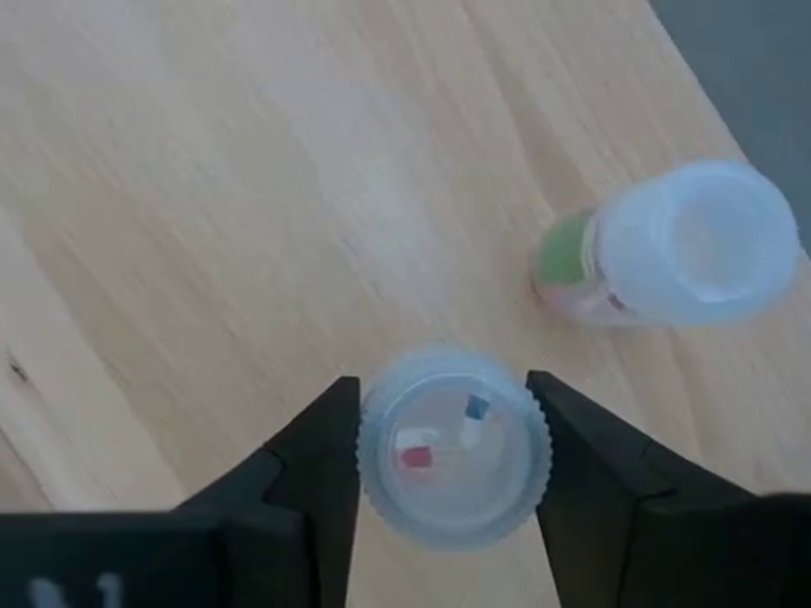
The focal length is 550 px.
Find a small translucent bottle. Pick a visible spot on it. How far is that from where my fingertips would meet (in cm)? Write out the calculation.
Where the fingertips would meet: pixel (432, 400), depth ≈ 10.9 cm
Small translucent bottle: pixel (674, 255), depth ≈ 10.3 cm
Forward = object depth - fingertip depth = 10.3 - 10.9 = -0.6 cm
Right of the fingertips ≈ 4.5 cm
Down from the fingertips ≈ -2.8 cm
Straight-line distance = √(forward² + right² + down²) = √((-0.6)² + 4.5² + (-2.8)²) = 5.3 cm
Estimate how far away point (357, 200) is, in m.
0.16
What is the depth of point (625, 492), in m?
0.06
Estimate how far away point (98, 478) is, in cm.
29.4
